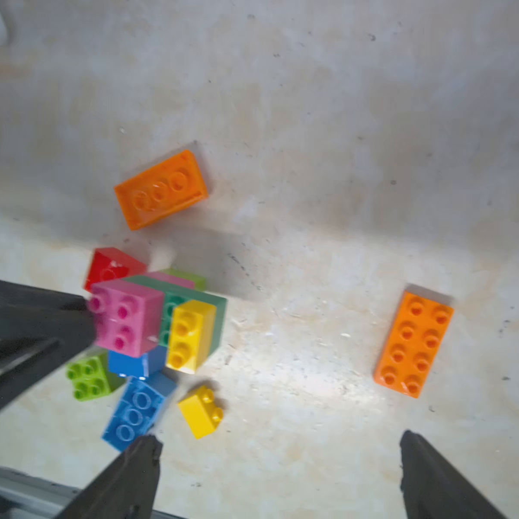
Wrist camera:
Would pushing the orange brick at (423, 318) to the right, as seen from the camera, move it toward the narrow yellow brick at (192, 319)?
[1] yes
[2] no
2

If a tool must reach the orange brick at (423, 318) from the side facing the long green brick at (172, 289), is that left or right, from the camera's view?
[1] left
[2] right
1

